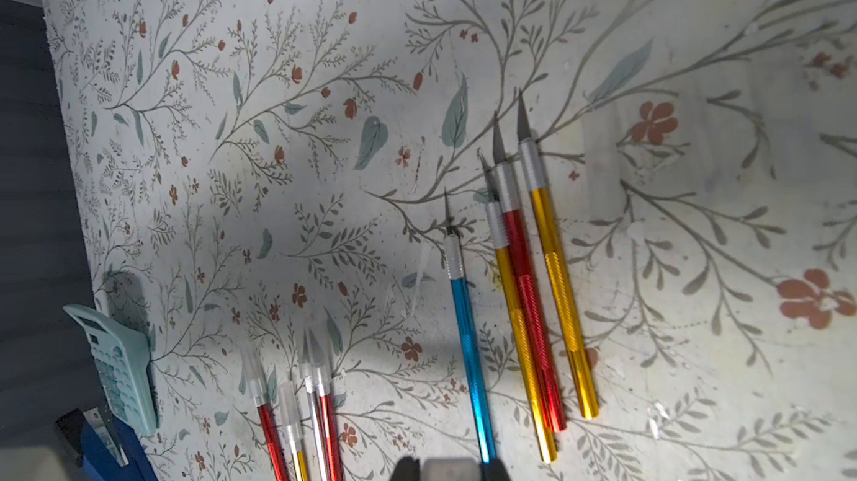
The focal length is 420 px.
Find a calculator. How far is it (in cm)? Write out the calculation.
Pixel: (121, 350)
Endpoints: (100, 312), (155, 431)
Apparent size = sqrt((155 - 100)^2 + (431 - 312)^2) = 131 px
Real size ≈ 13.9 cm
Distance from the camera = focal length * real size / apparent size = 420 * 13.9 / 131 = 44.6 cm
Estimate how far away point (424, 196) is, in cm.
22.3
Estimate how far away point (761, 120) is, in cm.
13.8
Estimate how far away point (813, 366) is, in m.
0.14
